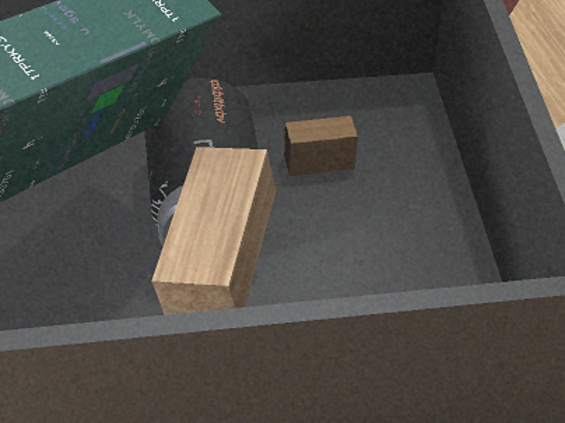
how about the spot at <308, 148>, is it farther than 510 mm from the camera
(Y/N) Y
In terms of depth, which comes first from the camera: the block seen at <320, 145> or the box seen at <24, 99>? box
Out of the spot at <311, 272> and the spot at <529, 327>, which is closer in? spot at <529, 327>
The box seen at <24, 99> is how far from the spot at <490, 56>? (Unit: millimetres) 273
